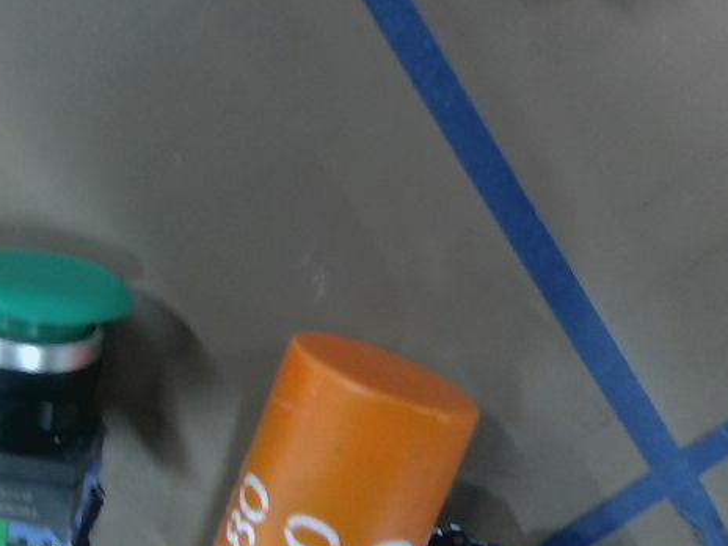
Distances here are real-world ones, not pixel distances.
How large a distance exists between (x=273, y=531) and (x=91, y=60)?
116mm

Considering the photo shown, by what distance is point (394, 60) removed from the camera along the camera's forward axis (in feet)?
0.595

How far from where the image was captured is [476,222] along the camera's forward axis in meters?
0.189

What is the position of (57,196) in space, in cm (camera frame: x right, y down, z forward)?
(-7.5, -1.9, 17.5)

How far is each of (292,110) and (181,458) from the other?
94 millimetres

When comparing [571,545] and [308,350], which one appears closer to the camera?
[308,350]

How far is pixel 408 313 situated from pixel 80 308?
3.22 inches

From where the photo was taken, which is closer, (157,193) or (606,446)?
(157,193)

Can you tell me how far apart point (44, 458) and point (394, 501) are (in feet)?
0.251

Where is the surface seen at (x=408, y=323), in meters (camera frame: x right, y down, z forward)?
(0.012, 0.013, 0.191)

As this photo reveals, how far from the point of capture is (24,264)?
162 mm

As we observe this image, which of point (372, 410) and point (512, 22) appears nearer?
point (372, 410)

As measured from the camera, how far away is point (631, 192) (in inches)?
7.62

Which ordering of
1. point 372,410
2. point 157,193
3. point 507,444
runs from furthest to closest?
point 507,444, point 157,193, point 372,410

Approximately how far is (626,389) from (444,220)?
0.070m

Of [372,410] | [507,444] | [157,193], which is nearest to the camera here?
[372,410]

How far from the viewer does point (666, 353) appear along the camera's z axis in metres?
0.201

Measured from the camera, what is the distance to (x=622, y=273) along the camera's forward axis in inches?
7.73

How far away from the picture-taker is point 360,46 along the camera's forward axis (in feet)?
0.590

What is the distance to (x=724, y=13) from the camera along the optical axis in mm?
190

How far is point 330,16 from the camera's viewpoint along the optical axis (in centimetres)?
17.8

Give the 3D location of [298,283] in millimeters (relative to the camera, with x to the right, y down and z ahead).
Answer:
(-17, 3, 186)
